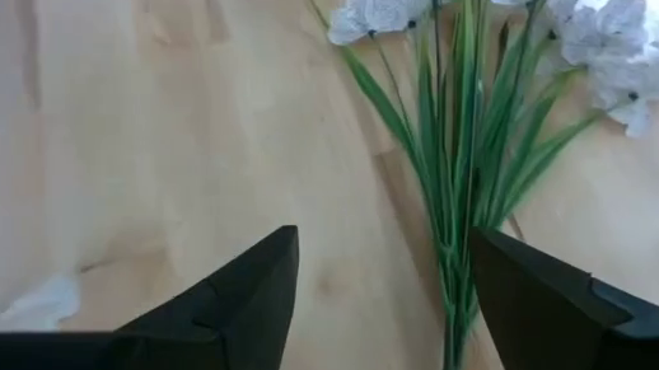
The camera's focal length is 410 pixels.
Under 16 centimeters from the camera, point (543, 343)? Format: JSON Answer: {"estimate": true}
